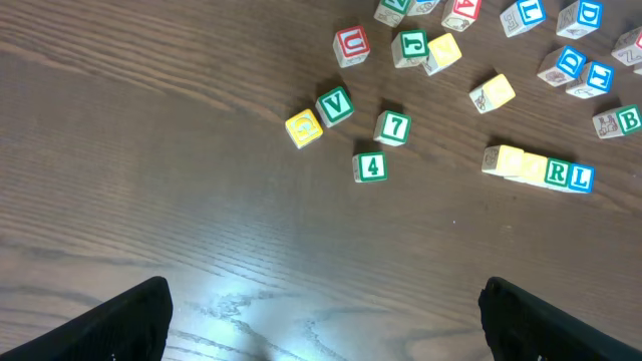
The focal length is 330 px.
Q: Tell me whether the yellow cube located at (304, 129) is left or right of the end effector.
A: Left.
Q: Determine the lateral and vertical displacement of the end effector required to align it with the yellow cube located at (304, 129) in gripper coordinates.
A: Left: 2 centimetres, then down: 3 centimetres.
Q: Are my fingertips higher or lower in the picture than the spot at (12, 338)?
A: Higher.
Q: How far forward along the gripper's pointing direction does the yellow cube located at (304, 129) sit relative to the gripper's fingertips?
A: 26 centimetres.
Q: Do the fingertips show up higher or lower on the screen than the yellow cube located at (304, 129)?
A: Lower.
